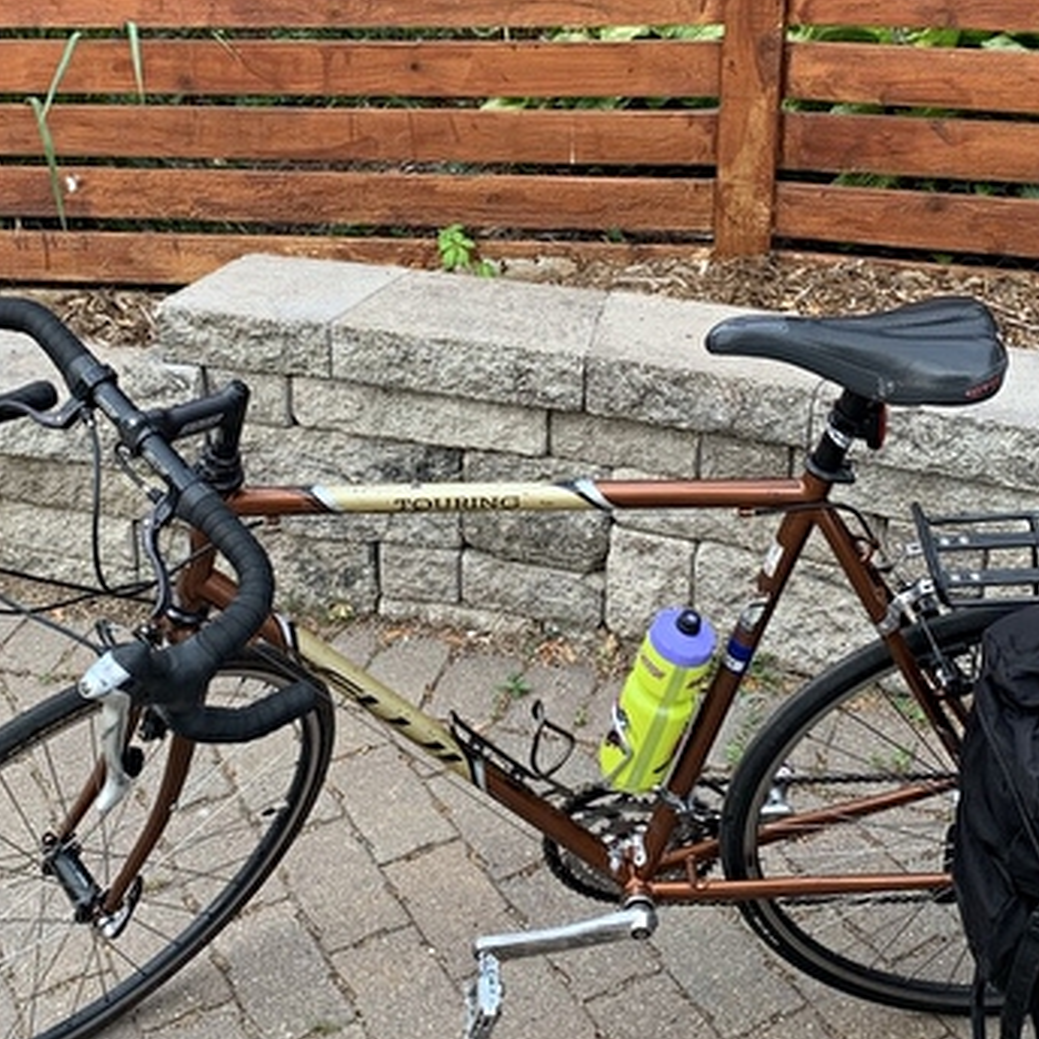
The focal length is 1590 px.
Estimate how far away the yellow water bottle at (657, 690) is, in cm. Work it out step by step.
Endpoints: (695, 611), (619, 792)
Real size ≈ 30.5 cm
Size in the image = √((695 - 619)² + (792 - 611)²) = 196 px
Distance from the camera = focal length × real size / size in the image = 1590 × 30.5 / 196 = 247.4 cm
